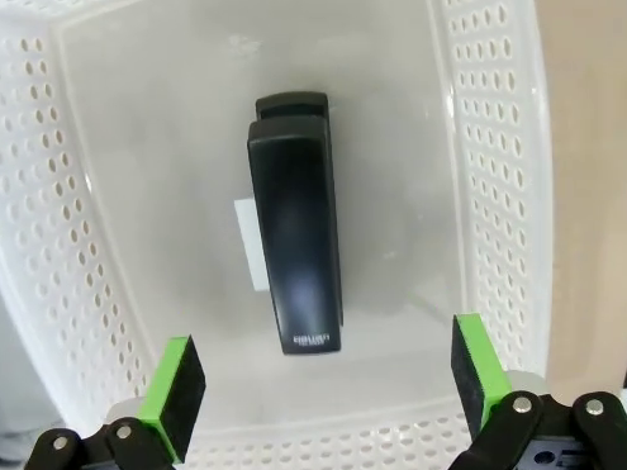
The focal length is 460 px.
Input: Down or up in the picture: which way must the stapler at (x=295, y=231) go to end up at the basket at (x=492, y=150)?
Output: up
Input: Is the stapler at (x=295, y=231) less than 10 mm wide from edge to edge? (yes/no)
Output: no
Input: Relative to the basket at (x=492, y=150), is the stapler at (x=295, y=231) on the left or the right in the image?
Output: left
